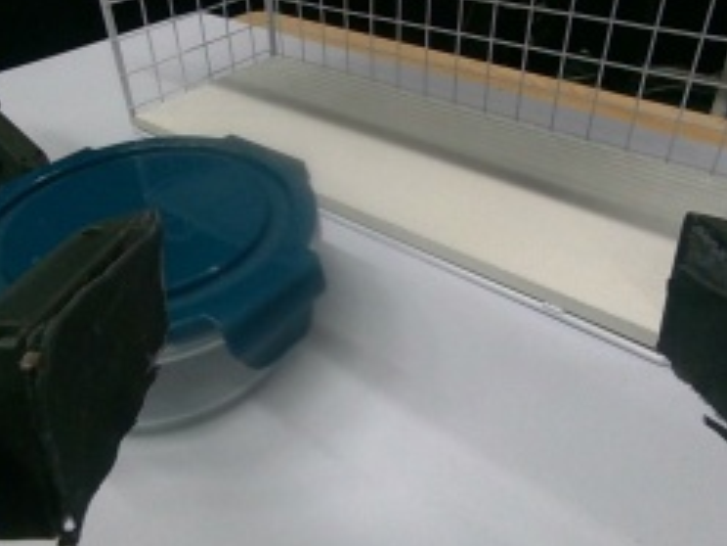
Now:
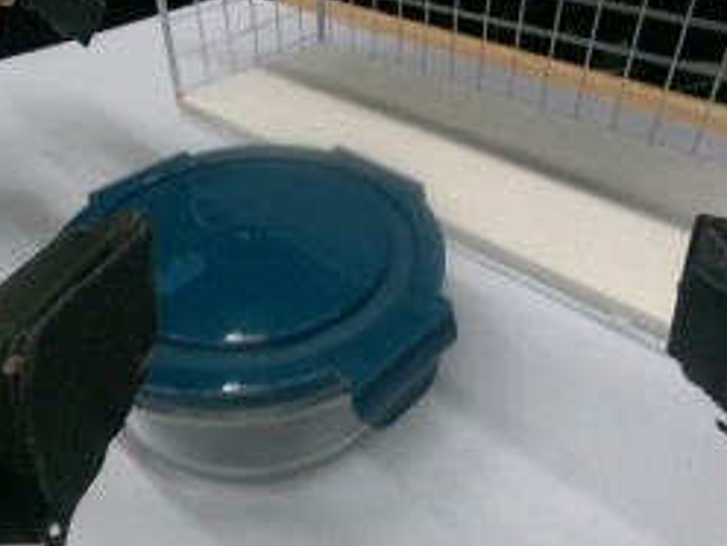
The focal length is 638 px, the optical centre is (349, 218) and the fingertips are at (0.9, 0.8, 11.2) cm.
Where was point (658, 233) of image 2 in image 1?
[593, 224]
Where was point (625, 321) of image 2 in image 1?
[558, 308]
